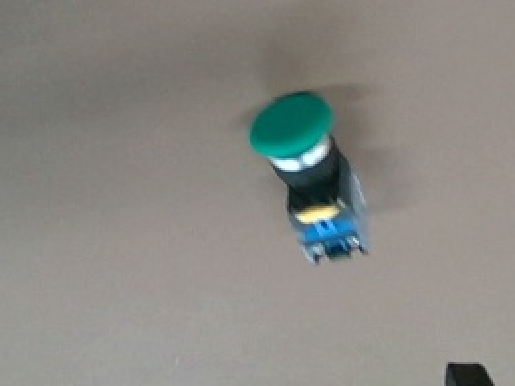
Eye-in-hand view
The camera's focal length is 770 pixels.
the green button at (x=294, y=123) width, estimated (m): 0.036
